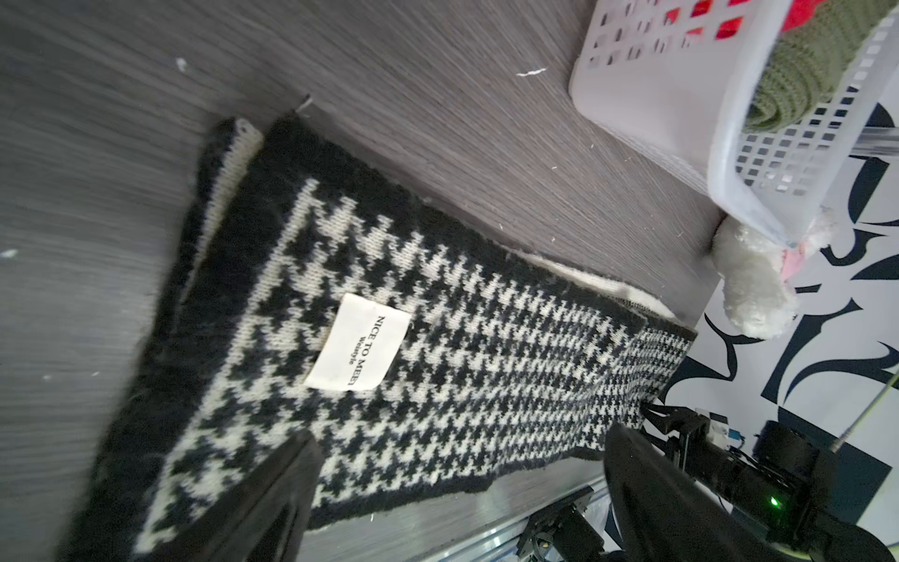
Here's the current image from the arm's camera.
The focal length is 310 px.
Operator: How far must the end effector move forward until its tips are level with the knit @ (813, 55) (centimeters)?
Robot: The knit @ (813, 55): 22.8 cm.
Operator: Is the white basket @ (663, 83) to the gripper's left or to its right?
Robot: Right, as far as I can tell.
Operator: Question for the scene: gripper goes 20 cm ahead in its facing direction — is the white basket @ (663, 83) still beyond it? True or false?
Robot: False.
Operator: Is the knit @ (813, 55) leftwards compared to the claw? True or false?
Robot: False.
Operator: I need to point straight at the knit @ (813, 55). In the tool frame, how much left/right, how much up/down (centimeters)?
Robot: It's 28.1 cm to the right and 11.9 cm up in the gripper's frame.
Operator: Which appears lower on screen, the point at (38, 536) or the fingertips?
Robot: In the photo, the point at (38, 536) appears lower than the fingertips.
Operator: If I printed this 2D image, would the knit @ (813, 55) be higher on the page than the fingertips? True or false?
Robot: True.
